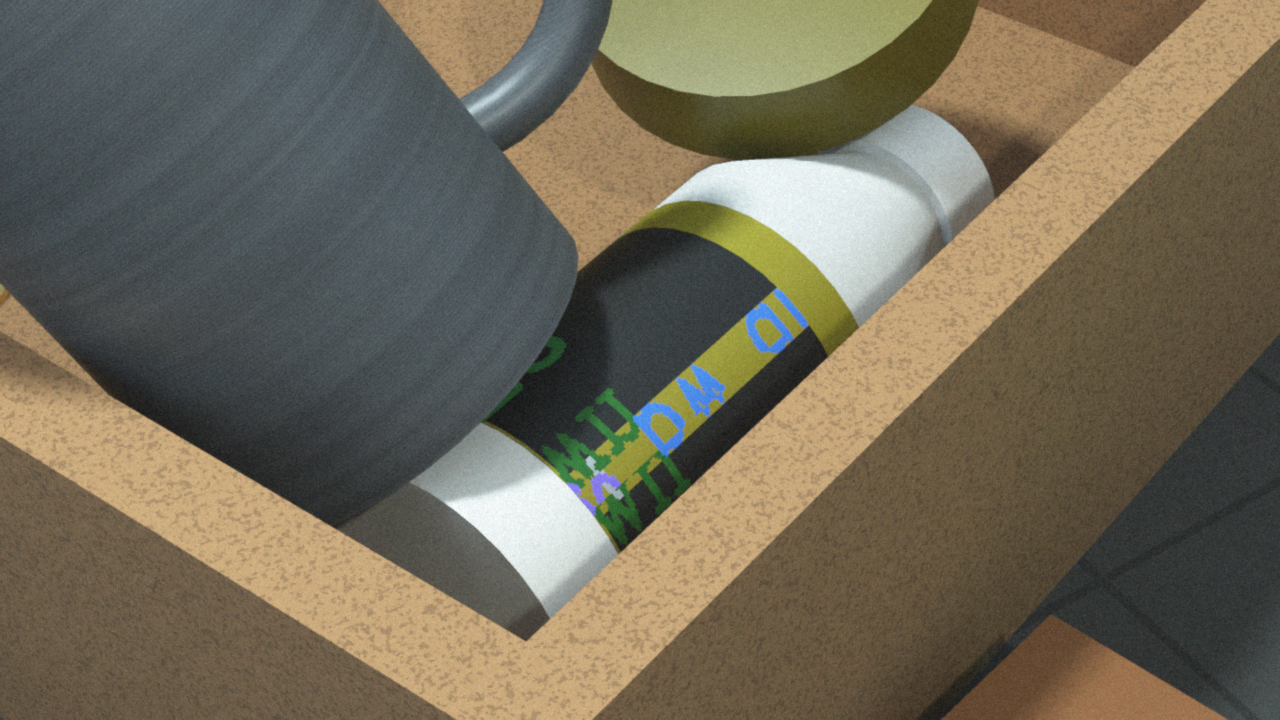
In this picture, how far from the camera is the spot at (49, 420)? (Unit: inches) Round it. Approximately 13in.
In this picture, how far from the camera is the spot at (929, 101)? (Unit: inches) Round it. Approximately 20in.
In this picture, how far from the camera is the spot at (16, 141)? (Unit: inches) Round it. Approximately 13in.
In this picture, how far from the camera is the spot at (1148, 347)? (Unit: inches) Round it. Approximately 16in.
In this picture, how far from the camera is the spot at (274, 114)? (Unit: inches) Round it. Approximately 13in.
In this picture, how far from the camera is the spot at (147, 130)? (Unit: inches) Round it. Approximately 13in.
